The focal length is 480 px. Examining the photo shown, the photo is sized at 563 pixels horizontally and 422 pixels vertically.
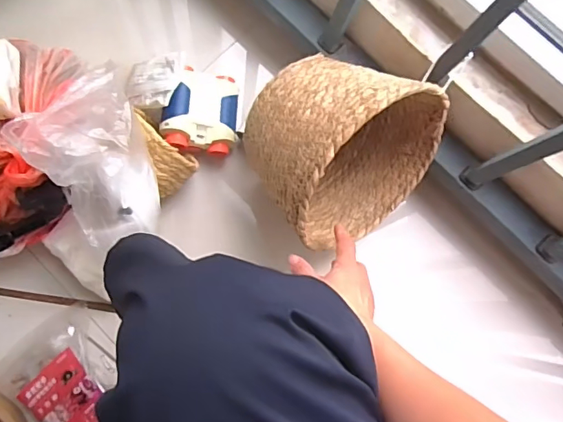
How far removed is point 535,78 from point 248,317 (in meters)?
0.480

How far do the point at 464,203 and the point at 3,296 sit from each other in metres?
0.655

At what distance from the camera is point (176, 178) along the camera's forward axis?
2.028 ft

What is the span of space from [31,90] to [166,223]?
307 mm

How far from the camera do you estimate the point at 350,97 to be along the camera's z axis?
51.0 centimetres

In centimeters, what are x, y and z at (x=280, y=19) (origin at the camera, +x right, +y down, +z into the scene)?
(-0.3, -26.9, 68.4)

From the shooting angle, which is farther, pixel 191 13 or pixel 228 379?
pixel 191 13

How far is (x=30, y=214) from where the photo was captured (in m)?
0.581

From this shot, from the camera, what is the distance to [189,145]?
656 millimetres

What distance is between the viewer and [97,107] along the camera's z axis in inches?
18.45

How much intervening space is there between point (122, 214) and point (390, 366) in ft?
1.094

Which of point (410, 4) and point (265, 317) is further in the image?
point (410, 4)

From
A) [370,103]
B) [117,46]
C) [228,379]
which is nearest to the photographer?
[228,379]

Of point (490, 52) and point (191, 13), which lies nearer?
point (490, 52)

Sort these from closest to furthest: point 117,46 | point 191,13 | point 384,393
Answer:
point 384,393 < point 117,46 < point 191,13

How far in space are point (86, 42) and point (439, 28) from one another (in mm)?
577

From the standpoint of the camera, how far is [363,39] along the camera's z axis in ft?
2.165

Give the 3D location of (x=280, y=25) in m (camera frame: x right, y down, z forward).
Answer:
(-0.003, -0.263, 0.693)

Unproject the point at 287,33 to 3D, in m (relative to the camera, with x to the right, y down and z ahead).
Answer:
(0.007, -0.251, 0.693)

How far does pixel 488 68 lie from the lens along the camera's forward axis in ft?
1.966

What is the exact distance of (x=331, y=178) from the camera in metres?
0.684

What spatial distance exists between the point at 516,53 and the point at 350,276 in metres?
0.319

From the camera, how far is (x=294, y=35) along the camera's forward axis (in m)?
0.682
